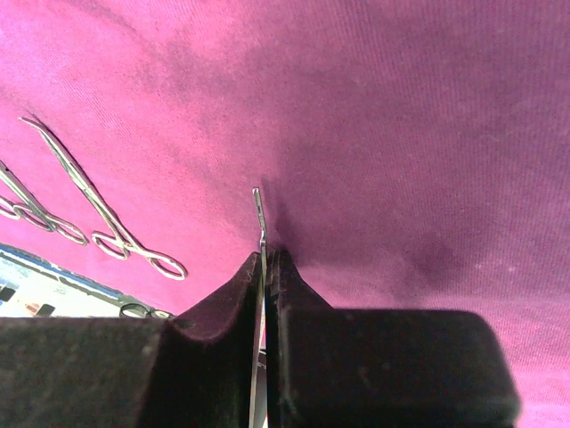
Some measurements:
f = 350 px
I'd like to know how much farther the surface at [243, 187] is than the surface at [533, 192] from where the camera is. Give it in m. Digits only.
0.039
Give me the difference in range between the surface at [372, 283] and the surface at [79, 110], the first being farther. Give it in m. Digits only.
0.024
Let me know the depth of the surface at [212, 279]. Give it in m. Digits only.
0.202
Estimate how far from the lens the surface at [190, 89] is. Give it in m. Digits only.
0.087
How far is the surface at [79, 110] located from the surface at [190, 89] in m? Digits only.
0.049
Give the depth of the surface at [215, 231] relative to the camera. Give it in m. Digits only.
0.149
